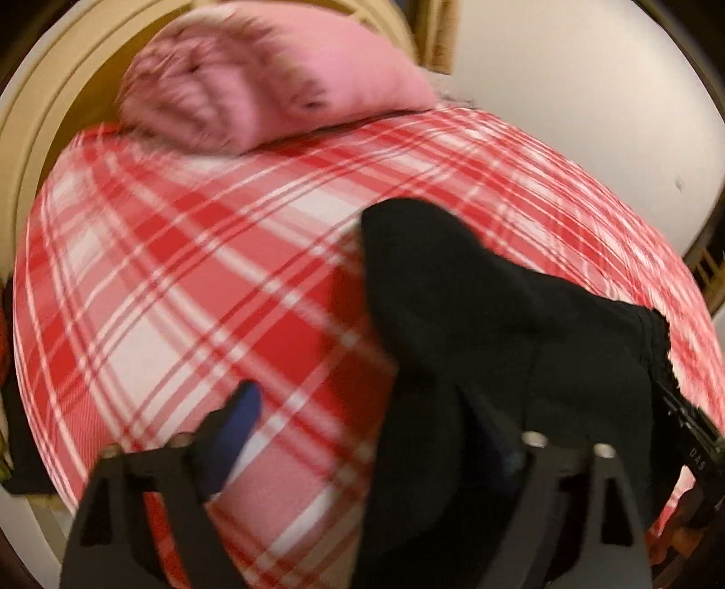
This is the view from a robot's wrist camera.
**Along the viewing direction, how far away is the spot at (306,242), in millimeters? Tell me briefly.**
The spot at (306,242) lies at roughly 177 millimeters from the camera.

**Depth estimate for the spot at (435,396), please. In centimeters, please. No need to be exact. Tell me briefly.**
The camera sees the spot at (435,396) at a depth of 10 centimeters.

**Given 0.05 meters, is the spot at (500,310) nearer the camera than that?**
no

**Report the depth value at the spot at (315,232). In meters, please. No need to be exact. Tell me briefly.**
The estimated depth of the spot at (315,232) from the camera is 0.18 meters.

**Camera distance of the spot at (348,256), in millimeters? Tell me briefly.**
The z-distance from the camera to the spot at (348,256) is 174 millimeters.

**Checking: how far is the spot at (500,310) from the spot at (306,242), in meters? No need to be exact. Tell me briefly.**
A string stretched from the spot at (500,310) to the spot at (306,242) would measure 0.12 meters.

